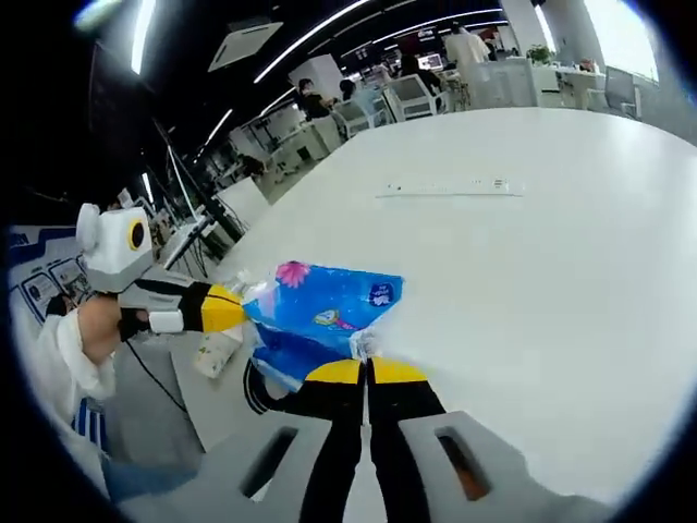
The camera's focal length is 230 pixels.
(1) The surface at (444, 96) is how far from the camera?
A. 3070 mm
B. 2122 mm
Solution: B
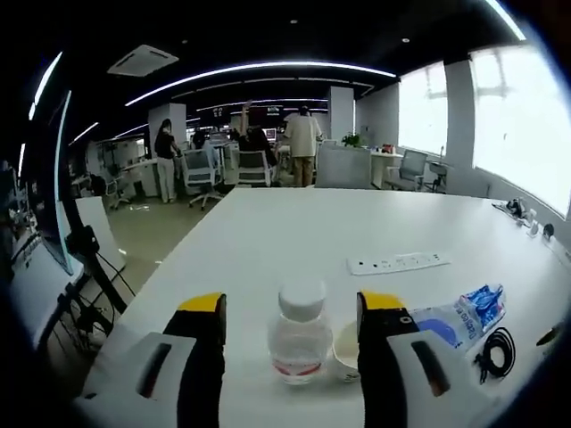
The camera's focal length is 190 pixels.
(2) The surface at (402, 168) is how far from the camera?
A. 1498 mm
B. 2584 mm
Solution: B
